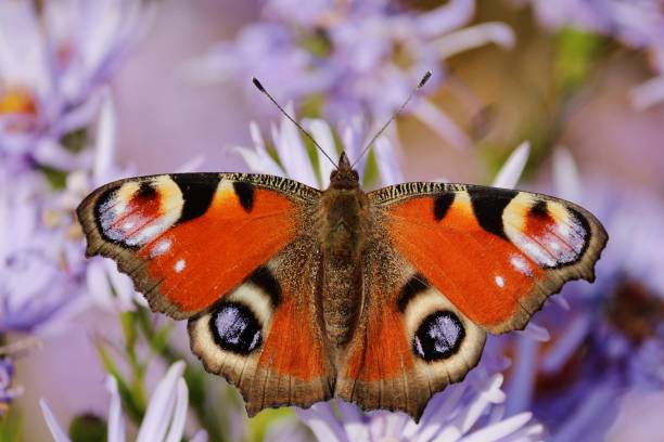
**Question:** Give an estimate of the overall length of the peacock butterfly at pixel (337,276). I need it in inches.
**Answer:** 2.1 inches

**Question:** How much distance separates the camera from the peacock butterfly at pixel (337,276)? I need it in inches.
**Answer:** 6.6 inches

